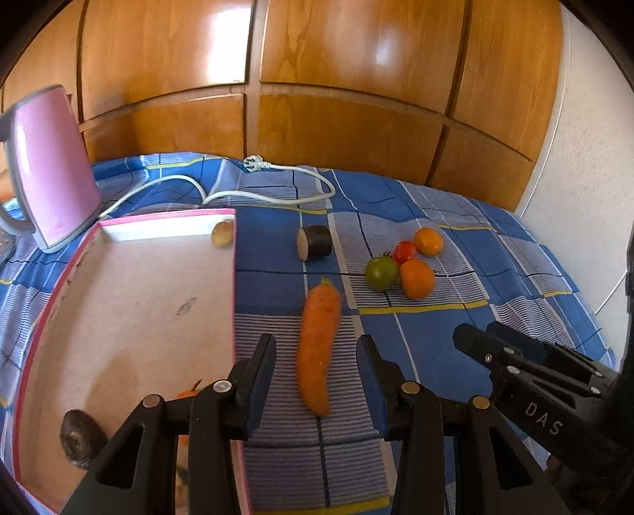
Q: Planning a pinch grasp on the dark cut chunk: how wide is it, in centimeters?
A: About 3.7 cm.
Q: Kindly provide the distance between the potato @ x=223, y=234 and the dark cut chunk @ x=314, y=243. (Unit: centimeters)
A: About 9.5 cm apart.
Q: I'm about to grab the orange carrot. How wide is it, in centimeters?
A: That'd be about 2.4 cm.
Q: Next: the orange carrot or the dark cut chunk, which is closer to the camera?
A: the orange carrot
Q: Measure the pink-rimmed box @ x=119, y=317 to the orange carrot @ x=319, y=345, straight line. (Unit: centimeters)
A: About 17.3 cm apart.
